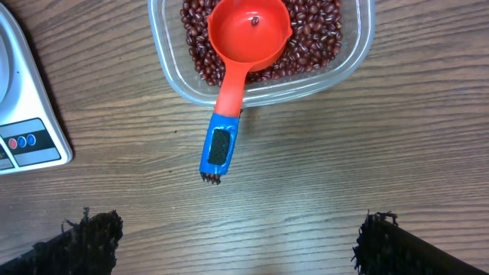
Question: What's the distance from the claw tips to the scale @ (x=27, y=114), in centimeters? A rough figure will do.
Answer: Around 32 cm to the scale @ (x=27, y=114).

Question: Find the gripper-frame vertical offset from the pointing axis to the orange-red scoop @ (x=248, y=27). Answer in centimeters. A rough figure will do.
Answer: Go 7 cm up.

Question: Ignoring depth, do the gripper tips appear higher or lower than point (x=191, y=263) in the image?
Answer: In the image, the gripper tips appear higher than point (x=191, y=263).

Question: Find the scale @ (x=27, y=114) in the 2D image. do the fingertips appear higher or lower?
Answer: The fingertips are lower in the 2D image.

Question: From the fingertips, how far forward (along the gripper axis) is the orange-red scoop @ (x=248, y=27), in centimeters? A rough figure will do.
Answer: The orange-red scoop @ (x=248, y=27): 15 cm.

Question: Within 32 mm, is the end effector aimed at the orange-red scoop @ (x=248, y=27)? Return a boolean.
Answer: false

